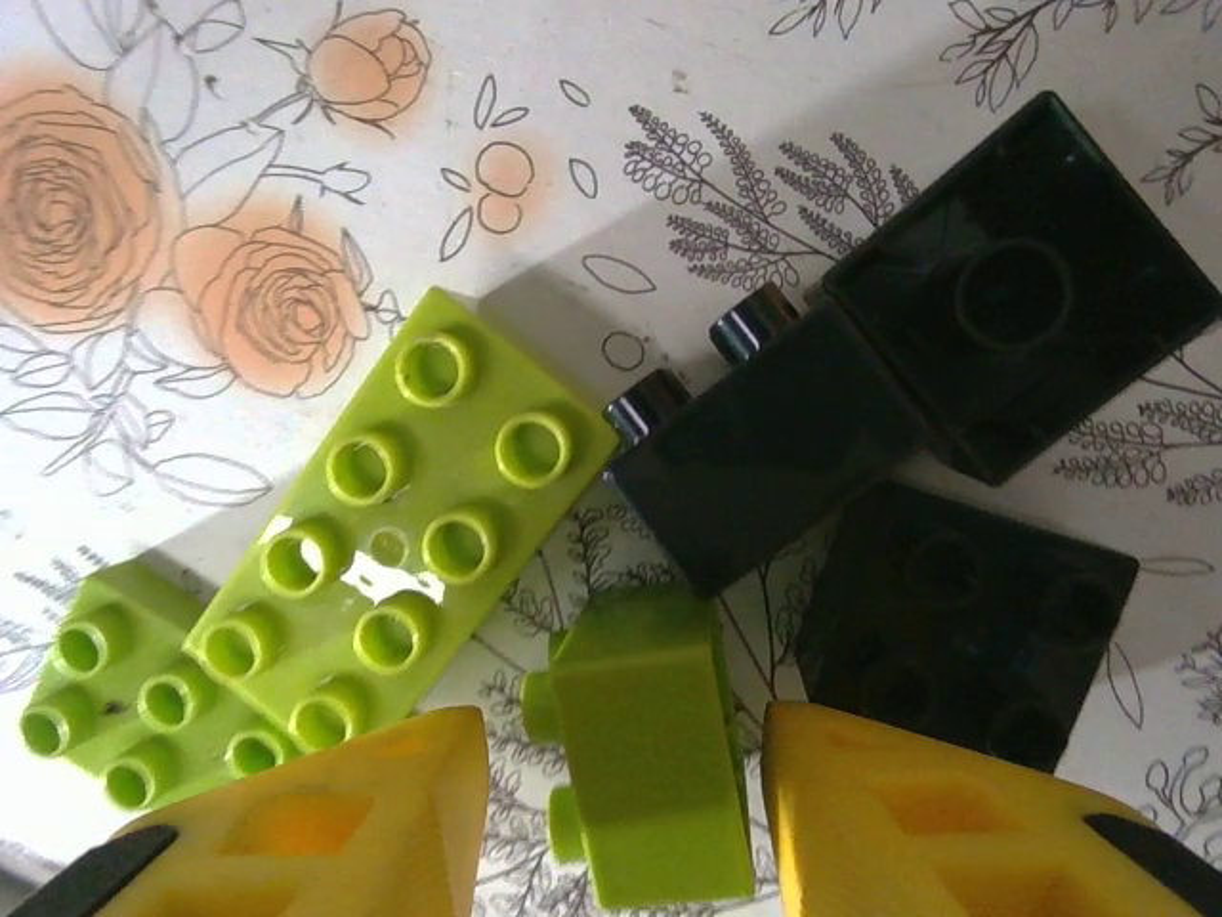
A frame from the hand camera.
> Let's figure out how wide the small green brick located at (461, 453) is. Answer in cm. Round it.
3 centimetres
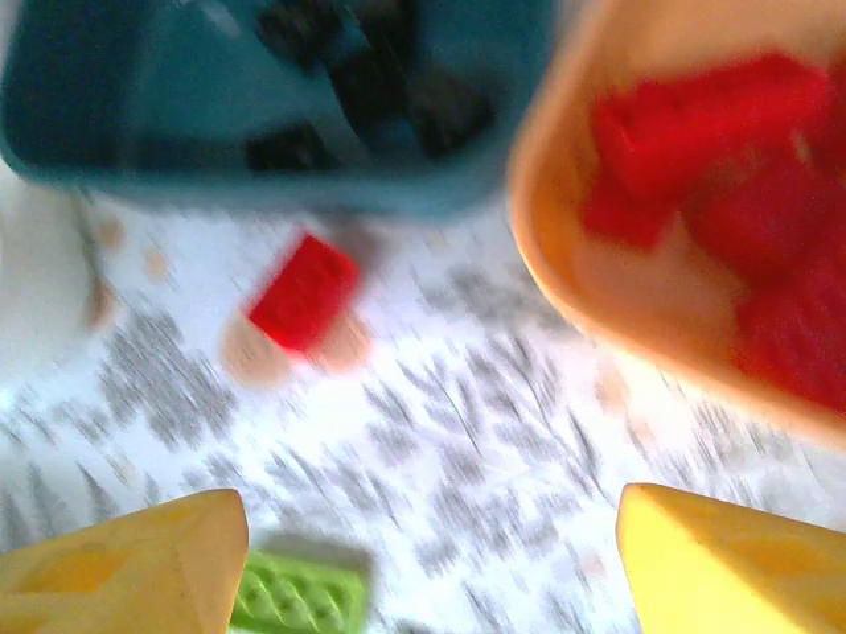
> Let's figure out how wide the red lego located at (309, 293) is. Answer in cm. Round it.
3 centimetres
